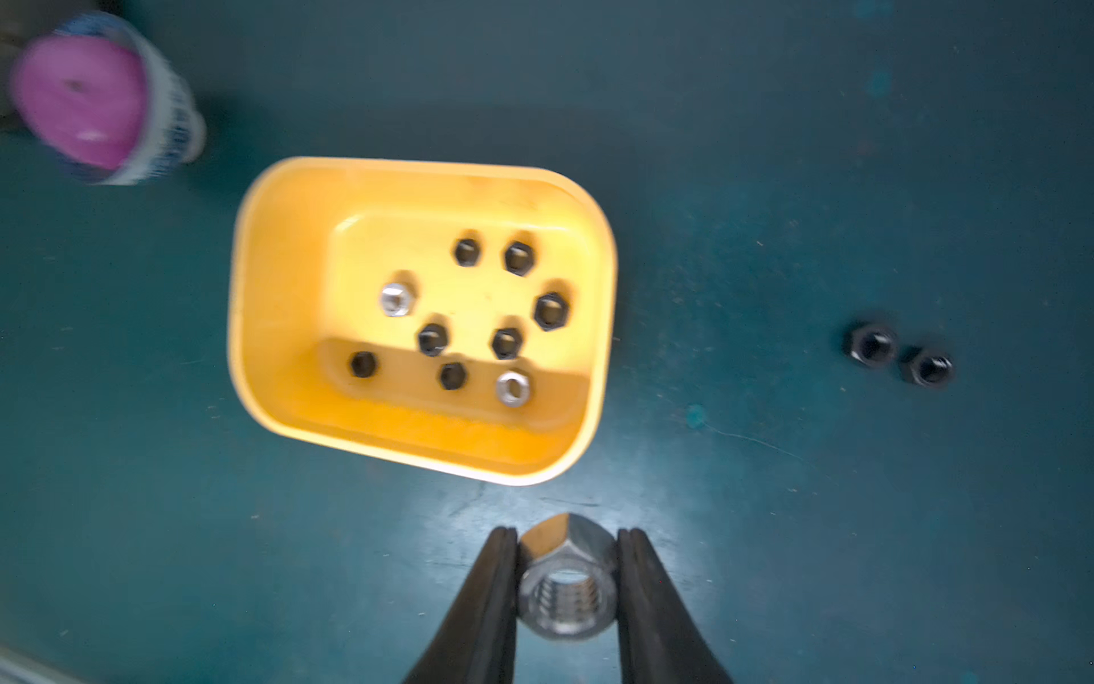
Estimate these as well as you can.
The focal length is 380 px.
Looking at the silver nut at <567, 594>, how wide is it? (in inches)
Roughly 0.8 inches.
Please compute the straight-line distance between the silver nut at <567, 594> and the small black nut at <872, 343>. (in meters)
Roughly 0.240 meters.
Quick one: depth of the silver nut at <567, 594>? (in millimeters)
Roughly 86 millimeters.
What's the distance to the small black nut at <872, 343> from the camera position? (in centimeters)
Roughly 22.8 centimeters.
